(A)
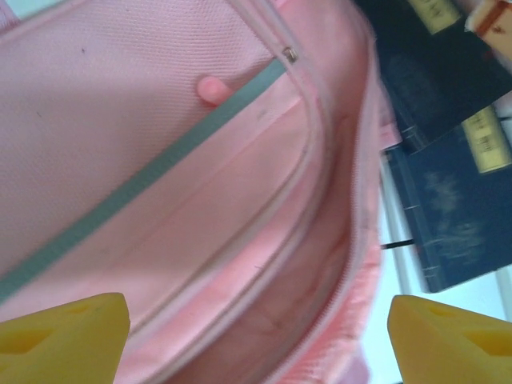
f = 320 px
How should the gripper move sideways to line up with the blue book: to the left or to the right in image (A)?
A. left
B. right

B

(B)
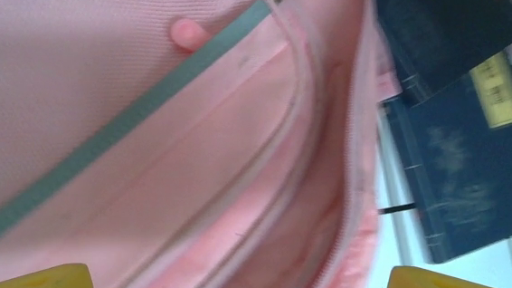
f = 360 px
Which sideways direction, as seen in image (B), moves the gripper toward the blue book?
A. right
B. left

A

